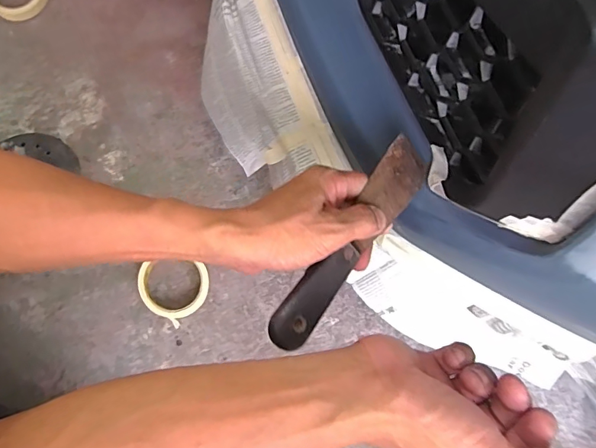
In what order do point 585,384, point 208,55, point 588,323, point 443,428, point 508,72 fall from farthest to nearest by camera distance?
1. point 585,384
2. point 208,55
3. point 588,323
4. point 508,72
5. point 443,428

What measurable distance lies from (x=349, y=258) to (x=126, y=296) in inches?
14.57

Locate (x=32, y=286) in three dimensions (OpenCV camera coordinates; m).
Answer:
(-0.376, 0.089, 0.578)

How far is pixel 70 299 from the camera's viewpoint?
580 mm

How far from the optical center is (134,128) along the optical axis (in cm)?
64.2

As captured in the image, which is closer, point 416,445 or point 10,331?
point 416,445

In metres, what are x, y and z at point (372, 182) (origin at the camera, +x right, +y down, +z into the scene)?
(0.057, -0.034, 0.373)

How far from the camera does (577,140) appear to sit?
0.248 meters

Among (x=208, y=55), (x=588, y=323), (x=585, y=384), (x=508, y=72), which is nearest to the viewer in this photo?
(x=508, y=72)

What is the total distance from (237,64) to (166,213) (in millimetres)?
267

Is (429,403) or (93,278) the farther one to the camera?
(93,278)

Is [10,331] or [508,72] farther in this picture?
[10,331]

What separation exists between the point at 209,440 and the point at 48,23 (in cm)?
70.0

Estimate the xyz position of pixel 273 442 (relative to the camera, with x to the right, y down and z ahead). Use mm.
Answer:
(-17, 132, 274)

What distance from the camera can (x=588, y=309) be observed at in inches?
15.09

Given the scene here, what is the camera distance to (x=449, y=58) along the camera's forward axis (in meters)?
0.368

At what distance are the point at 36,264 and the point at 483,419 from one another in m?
0.301

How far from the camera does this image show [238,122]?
1.750 feet

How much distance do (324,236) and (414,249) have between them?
17.6 centimetres

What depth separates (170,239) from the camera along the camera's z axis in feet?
1.005

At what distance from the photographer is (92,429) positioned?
0.819 feet

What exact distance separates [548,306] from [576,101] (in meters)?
0.244

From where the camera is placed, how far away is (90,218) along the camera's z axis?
0.932 ft
